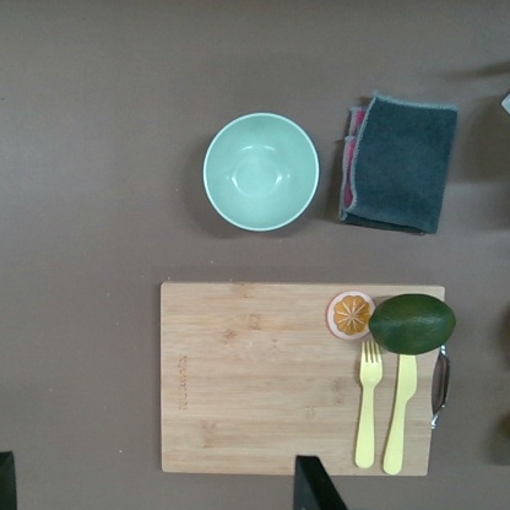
With respect to the fingers, the orange slice is located on the right.
For alignment with the wooden cutting board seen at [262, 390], the direction of travel is right.
Along the gripper's own axes, the green bowl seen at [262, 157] is offset from the fingertips by 95 mm right, 168 mm up and 386 mm forward.
The approach depth from the fingertips to the wooden cutting board is about 397 mm.
The approach depth from the fingertips to the orange slice is about 383 mm.
